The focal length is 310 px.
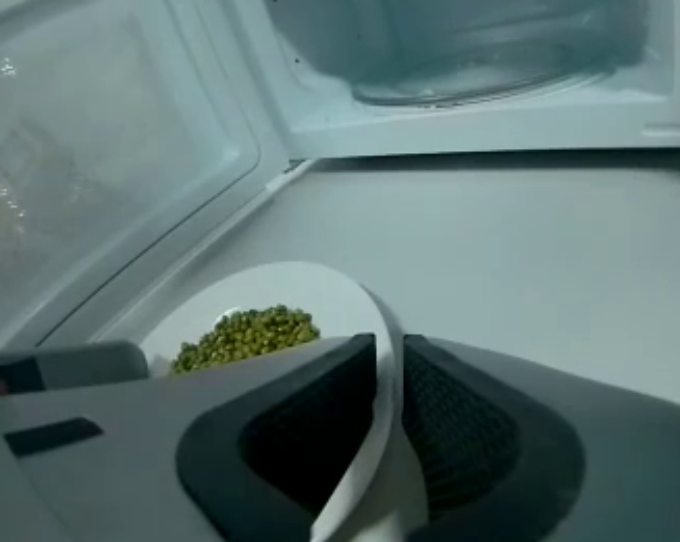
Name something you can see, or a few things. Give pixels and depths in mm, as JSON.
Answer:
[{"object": "peas", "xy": [242, 337], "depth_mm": 168}]

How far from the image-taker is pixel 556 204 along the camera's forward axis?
152 millimetres

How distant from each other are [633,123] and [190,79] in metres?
0.30

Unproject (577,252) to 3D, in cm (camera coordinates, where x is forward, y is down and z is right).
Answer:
(13.1, -0.3, 11.6)

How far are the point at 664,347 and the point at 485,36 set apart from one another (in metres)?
0.40

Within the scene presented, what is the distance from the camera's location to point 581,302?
118 millimetres

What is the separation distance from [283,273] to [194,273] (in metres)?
0.13

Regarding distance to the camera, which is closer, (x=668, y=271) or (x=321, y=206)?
(x=668, y=271)

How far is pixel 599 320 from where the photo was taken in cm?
10.8

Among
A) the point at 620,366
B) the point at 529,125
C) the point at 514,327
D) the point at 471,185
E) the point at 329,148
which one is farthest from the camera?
the point at 329,148

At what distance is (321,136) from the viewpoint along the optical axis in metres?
0.25

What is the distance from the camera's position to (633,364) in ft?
0.30

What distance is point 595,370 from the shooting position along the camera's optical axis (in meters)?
0.10

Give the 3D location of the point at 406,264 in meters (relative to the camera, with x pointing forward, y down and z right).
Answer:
(0.178, -0.003, 0.037)

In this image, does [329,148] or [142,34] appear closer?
[142,34]

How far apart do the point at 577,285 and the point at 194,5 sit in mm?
300

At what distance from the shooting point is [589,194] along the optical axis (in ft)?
0.47

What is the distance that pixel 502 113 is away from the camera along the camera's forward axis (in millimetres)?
152
